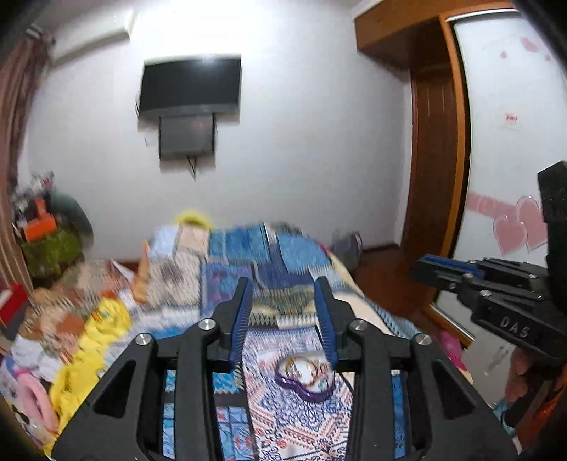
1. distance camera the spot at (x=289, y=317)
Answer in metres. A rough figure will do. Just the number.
0.5
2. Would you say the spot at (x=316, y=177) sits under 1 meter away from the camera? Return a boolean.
False
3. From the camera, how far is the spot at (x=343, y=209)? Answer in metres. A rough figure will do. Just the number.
1.9
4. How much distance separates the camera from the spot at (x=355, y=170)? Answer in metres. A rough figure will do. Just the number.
1.8
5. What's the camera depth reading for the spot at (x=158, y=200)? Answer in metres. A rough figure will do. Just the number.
1.4
